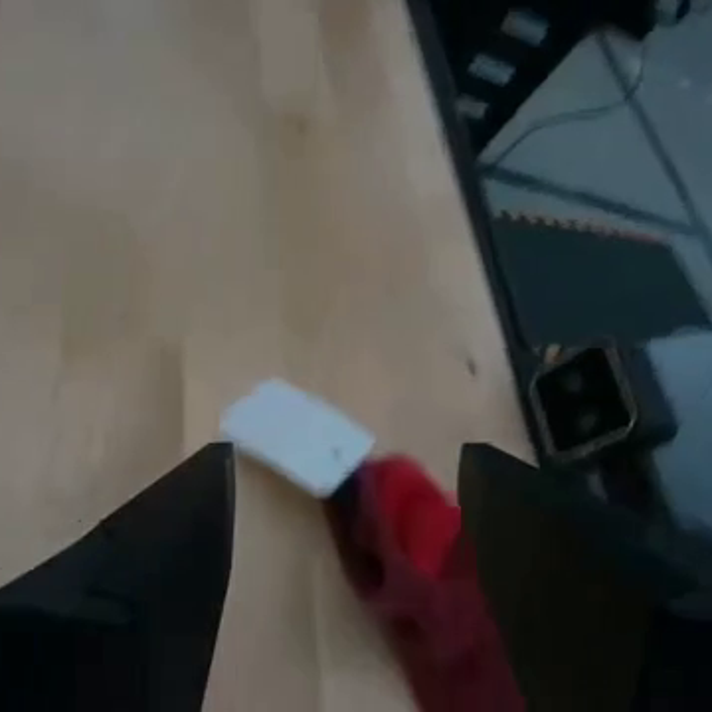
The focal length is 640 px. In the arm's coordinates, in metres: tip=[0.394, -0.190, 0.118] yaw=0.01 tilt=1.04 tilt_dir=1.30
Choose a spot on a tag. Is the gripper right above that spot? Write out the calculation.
Tag: at (295, 434)
Where the gripper would land: (169, 626)
Error right in the picture ≈ 0.035 m
Error up in the picture ≈ 0.067 m
Picture right, in the arm's axes = (cos(yaw), sin(yaw)) = (cos(0.01), sin(0.01)) = (1.000, 0.010)
Picture up, in the arm's axes = (-sin(yaw), cos(yaw)) = (-0.010, 1.000)
Move = error right × picture right + error up × picture up = 0.035 × (1.000, 0.010) + 0.067 × (-0.010, 1.000) = (0.034, 0.067) m
New position = tip + move = (0.394, -0.190) + (0.034, 0.067) = (0.428, -0.123) m
Distance to move = √(0.034² + 0.067²) = 0.075 m
Lined up (within 0.02 m)? 0.075 ≥ 0.02, so no
